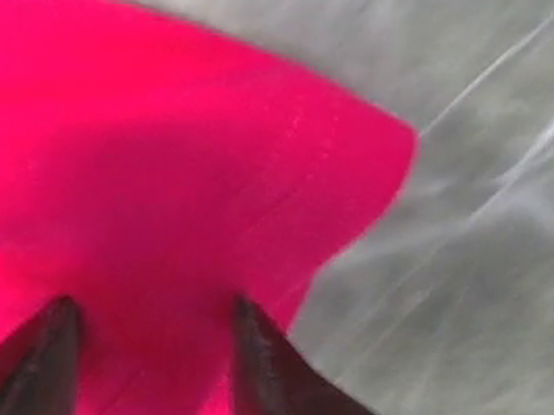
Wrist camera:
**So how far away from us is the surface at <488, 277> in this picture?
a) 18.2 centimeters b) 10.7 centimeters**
a)

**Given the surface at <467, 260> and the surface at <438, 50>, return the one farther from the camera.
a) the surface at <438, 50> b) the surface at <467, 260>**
b)

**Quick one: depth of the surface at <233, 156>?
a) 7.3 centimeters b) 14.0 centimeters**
b)

